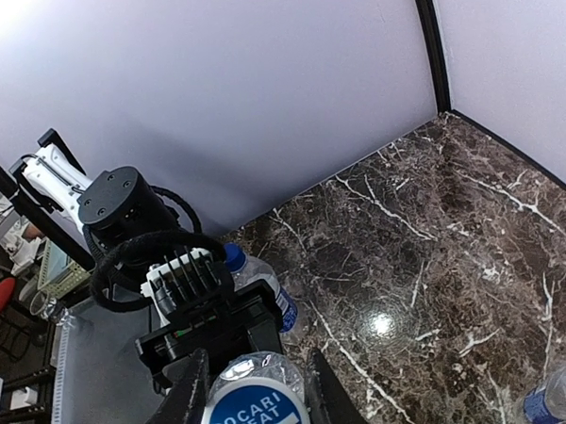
Which would a tape measure from the camera show a smaller reading for, the dotted blue label at (238,407) or the blue-capped bottle at (248,269)?

the dotted blue label

If a sensor reports each object's distance from the lens in meters, which reading would be higher, the dotted blue label at (238,407) or the blue-capped bottle at (248,269)?

the blue-capped bottle

